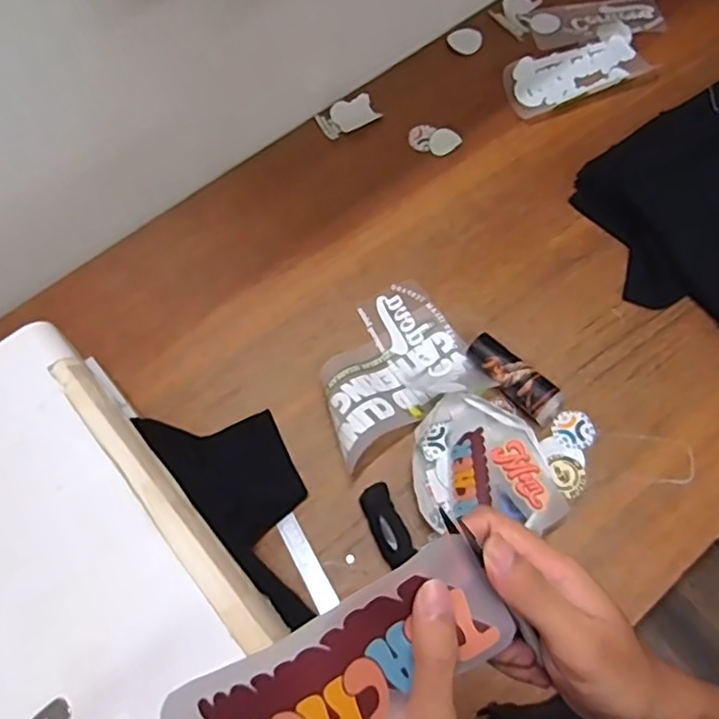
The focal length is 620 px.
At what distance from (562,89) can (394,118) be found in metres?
0.295

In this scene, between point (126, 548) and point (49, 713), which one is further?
point (126, 548)

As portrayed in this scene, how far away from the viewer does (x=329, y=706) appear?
255 millimetres

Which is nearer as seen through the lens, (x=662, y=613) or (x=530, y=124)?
(x=530, y=124)

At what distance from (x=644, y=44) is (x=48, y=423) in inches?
44.58

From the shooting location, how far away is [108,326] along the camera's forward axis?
3.126 ft

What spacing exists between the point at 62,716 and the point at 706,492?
29.70 inches

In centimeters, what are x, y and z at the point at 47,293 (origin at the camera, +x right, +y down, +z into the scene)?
(-50.0, -10.5, 102.5)

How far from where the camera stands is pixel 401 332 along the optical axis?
89.9 cm

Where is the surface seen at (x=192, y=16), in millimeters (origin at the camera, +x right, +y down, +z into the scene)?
(-252, -519, 973)

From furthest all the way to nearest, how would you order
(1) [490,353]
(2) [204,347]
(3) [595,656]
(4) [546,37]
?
1. (4) [546,37]
2. (2) [204,347]
3. (1) [490,353]
4. (3) [595,656]

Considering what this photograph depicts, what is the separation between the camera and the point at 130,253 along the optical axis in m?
1.051

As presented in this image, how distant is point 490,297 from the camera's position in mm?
916

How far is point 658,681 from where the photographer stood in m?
0.278

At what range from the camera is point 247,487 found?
764 millimetres

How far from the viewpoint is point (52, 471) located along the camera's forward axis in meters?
0.669

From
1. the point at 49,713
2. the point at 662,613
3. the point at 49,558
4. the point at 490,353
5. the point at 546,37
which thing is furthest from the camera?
the point at 662,613

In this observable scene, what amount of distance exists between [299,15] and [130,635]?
93.9cm

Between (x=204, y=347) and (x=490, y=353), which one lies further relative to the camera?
(x=204, y=347)

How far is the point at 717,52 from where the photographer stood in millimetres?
1128

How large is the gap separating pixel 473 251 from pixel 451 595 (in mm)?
738

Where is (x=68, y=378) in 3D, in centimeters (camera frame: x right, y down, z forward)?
(-32.6, 2.2, 71.1)

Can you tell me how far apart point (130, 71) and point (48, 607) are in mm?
761
